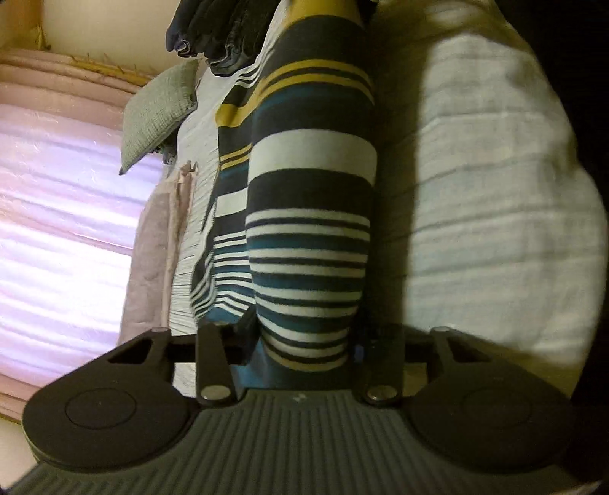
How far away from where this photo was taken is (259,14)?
497 mm

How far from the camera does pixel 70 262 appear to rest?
1.448 meters

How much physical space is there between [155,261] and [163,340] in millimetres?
593

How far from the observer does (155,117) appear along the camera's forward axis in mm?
846

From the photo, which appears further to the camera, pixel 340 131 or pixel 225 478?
pixel 340 131

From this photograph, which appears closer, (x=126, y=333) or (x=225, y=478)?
(x=225, y=478)

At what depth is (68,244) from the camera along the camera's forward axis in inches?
56.75

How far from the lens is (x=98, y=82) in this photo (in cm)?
142.6

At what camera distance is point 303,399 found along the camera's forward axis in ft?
0.201

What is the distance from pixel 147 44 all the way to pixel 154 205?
1925 mm

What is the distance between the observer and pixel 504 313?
0.264 feet

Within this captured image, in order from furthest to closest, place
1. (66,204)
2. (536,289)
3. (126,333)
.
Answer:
(66,204), (126,333), (536,289)

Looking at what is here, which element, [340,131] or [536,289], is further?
[340,131]

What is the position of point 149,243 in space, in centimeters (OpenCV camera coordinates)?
(-37.5, -2.2, 61.1)

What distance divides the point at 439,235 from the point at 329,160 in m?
0.055

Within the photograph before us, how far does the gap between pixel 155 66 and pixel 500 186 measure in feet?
8.482

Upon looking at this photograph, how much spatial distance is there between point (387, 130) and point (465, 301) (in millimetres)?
99

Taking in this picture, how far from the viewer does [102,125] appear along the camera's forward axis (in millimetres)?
1502

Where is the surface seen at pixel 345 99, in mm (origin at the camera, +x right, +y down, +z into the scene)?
(17, -63, 104)

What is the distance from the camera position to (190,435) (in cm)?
4.7

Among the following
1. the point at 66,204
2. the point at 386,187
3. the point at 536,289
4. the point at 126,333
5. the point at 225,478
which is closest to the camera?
the point at 225,478

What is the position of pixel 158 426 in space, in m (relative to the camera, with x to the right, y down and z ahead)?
(-0.032, 0.038, 0.047)
